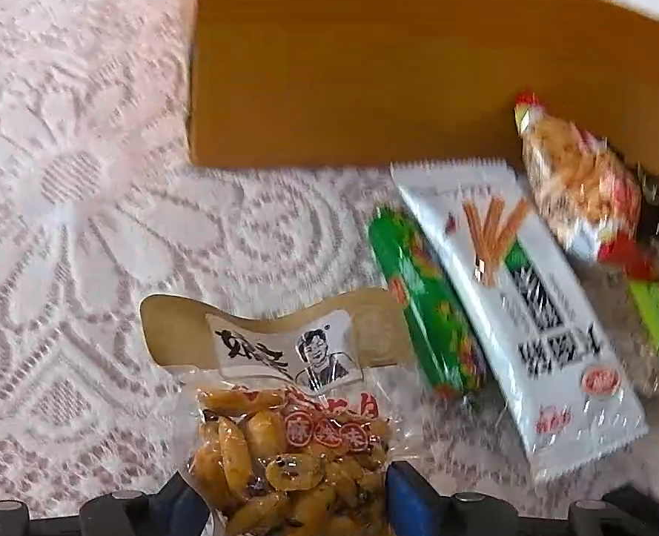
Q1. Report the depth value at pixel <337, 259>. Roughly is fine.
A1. I'd say 23 cm.

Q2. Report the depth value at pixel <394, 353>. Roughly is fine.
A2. I'd say 17 cm.

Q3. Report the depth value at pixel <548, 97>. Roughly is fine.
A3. I'd say 24 cm.

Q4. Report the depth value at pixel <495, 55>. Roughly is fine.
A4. I'd say 22 cm.

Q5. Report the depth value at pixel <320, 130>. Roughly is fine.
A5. I'd say 24 cm.

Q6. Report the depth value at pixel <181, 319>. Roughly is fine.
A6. I'd say 15 cm.

